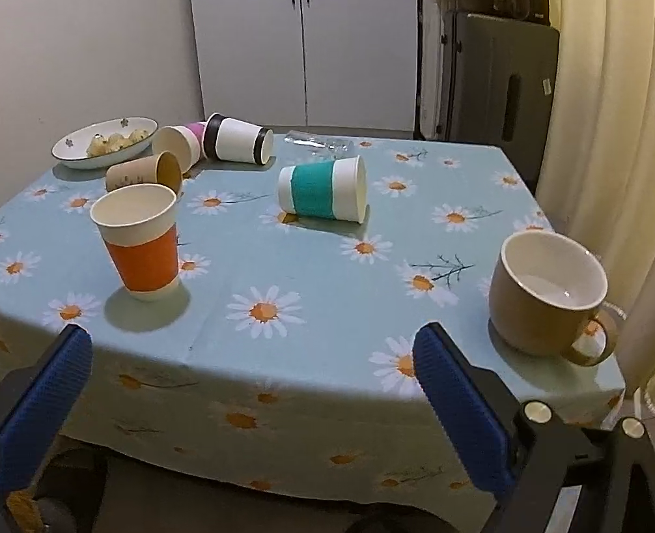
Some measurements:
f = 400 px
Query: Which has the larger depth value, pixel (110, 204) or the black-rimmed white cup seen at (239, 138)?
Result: the black-rimmed white cup seen at (239, 138)
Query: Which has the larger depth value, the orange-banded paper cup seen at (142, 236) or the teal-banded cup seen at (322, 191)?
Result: the teal-banded cup
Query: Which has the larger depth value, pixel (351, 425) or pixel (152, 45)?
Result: pixel (152, 45)
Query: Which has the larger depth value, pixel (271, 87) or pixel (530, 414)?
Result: pixel (271, 87)
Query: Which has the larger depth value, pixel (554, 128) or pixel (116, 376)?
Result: pixel (554, 128)
